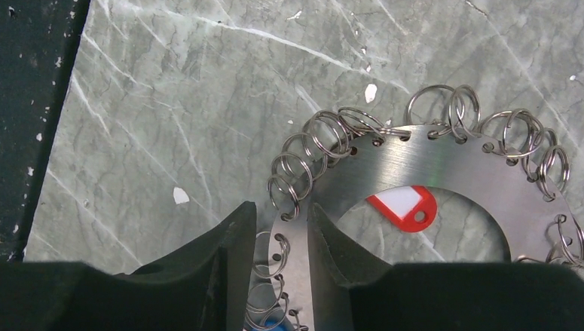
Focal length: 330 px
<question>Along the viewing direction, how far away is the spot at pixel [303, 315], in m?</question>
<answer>The camera is 0.176 meters from the spot at pixel [303, 315].</answer>
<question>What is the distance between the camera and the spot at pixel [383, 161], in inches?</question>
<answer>Approximately 5.8 inches.</answer>
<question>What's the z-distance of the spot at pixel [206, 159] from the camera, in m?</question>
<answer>Roughly 0.162 meters.</answer>
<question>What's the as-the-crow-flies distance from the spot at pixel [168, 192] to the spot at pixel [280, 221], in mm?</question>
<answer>~60 millimeters</answer>
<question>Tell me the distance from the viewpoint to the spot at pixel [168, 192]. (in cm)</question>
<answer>That's 16.9 centimeters.</answer>
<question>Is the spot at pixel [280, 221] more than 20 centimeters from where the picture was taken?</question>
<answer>No</answer>
